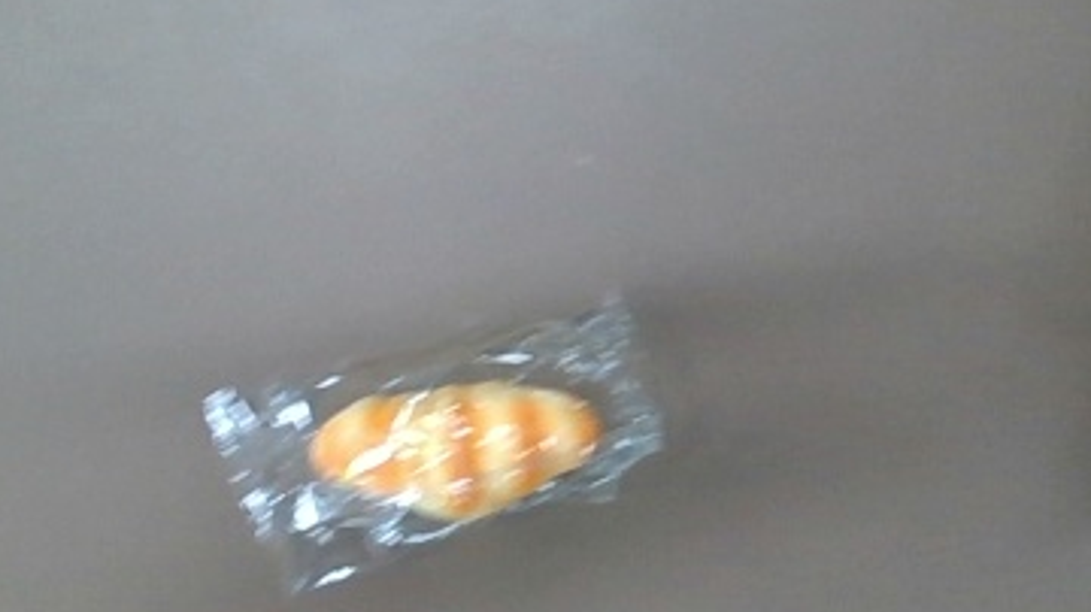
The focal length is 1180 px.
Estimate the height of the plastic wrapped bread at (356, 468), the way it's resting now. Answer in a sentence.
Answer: In this pose, the height of the plastic wrapped bread at (356, 468) is 3.0 cm.
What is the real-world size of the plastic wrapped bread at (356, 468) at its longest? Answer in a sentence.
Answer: The longest visible dimension of the plastic wrapped bread at (356, 468) is 20.3 cm.
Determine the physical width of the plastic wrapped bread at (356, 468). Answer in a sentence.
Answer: The plastic wrapped bread at (356, 468) has a width of 8.4 cm.
